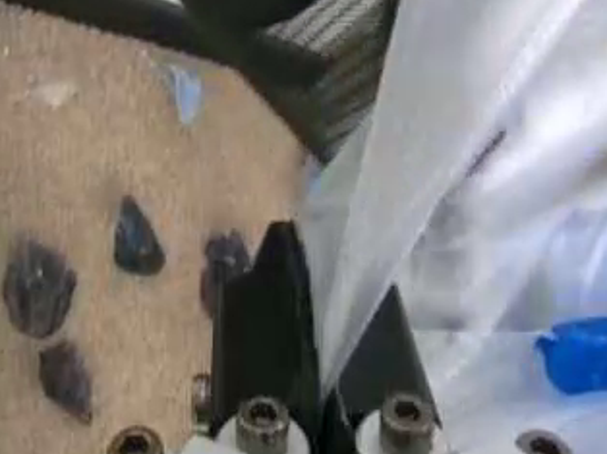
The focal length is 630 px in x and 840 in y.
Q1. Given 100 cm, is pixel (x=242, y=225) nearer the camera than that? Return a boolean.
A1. true

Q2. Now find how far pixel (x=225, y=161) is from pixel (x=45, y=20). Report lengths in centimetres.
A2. It's about 21.4 cm.

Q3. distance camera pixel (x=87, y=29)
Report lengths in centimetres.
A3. Approximately 59.7 cm.

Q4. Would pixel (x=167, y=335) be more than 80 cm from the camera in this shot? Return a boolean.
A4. false

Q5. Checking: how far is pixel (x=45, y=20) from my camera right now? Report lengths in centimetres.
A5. 56.6 cm, roughly.

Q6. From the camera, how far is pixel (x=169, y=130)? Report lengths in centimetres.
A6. 64.3 cm or so.

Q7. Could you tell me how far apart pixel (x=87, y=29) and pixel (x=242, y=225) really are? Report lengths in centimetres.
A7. Approximately 21.7 cm.

